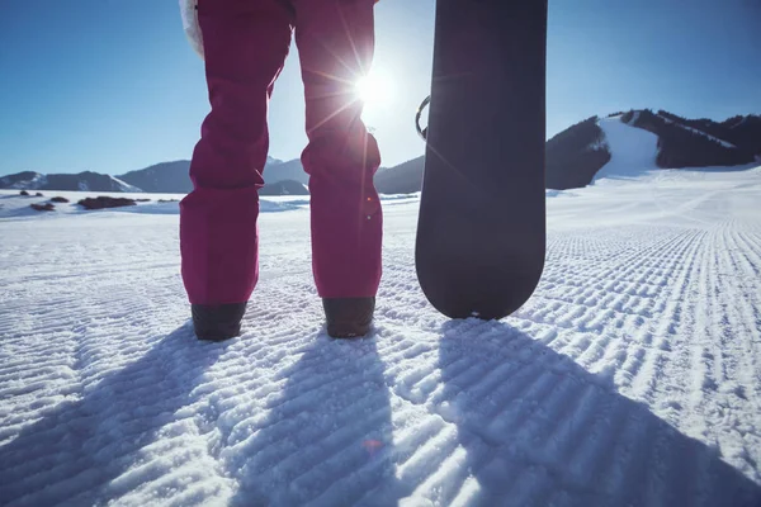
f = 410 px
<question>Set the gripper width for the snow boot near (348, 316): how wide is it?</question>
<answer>0.105 m</answer>
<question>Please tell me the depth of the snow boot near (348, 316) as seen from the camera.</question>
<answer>0.910 m</answer>
